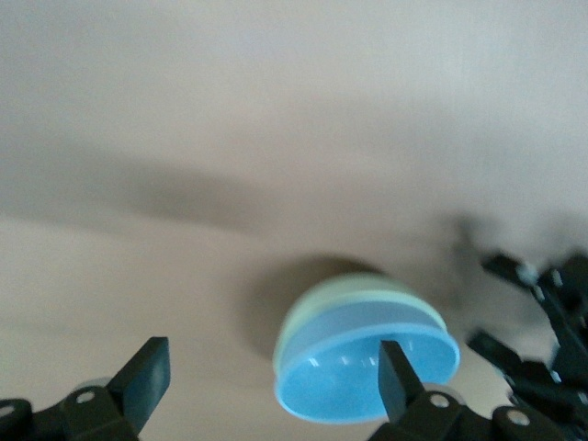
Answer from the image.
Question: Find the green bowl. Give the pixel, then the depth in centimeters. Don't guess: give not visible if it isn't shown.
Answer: (342, 292), 24.9 cm

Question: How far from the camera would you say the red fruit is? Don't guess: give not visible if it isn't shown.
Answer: not visible

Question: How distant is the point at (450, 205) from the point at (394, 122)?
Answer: 8.1 cm

